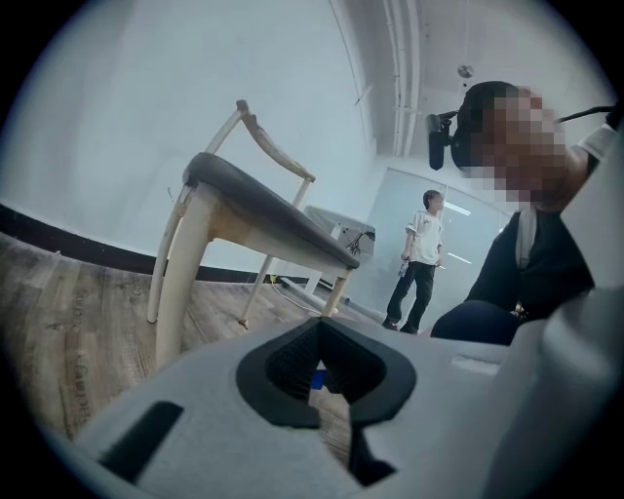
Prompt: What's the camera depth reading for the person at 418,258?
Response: 1437 millimeters.

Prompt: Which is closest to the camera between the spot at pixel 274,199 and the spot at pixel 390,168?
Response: The spot at pixel 274,199.

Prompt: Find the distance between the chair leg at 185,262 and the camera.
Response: 110 millimeters.

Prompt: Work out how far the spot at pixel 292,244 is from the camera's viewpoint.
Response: 189 millimeters.

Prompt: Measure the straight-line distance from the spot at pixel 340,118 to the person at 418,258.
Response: 1655 millimeters.

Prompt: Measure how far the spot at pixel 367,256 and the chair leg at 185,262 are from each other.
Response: 2224 millimeters.

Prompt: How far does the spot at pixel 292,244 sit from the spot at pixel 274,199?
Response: 71 millimeters.

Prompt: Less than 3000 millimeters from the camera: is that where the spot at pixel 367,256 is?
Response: Yep.

